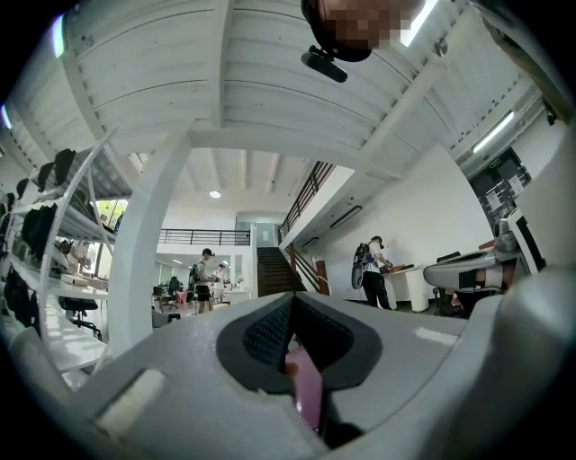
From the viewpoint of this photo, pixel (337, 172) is 2338 millimeters away.
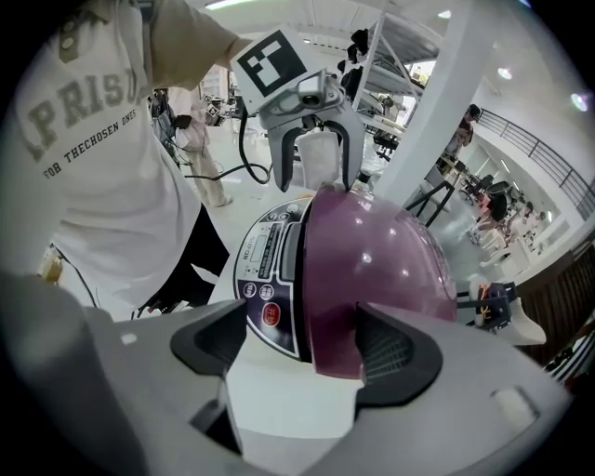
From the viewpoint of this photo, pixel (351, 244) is 105 millimeters away.
